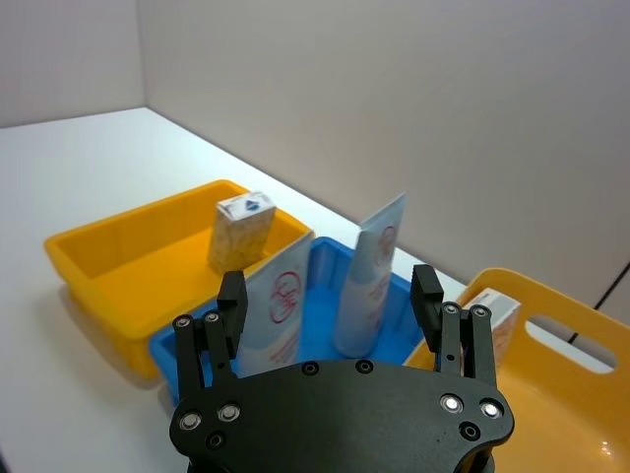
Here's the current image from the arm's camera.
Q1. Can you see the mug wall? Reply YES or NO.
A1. NO

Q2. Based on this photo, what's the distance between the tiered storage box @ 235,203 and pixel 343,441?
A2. I can't find the tiered storage box in this picture.

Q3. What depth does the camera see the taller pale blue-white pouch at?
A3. The taller pale blue-white pouch sits about 313 mm away.

